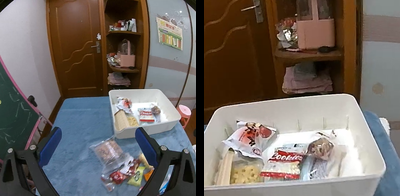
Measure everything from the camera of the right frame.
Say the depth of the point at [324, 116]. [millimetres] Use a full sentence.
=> The estimated depth of the point at [324, 116] from the camera is 497 mm.
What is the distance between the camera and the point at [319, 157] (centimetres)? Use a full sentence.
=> The camera sees the point at [319, 157] at a depth of 37.0 cm.
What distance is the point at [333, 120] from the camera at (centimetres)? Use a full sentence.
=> Relative to the camera, the point at [333, 120] sits at a depth of 50.0 cm.
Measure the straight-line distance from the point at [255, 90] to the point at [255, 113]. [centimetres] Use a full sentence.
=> The Euclidean distance from the point at [255, 90] to the point at [255, 113] measures 117.8 cm.
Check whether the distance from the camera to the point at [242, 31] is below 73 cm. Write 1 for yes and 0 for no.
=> 0
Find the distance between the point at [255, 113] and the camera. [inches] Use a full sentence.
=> Looking through the camera, the point at [255, 113] is about 19.2 in away.
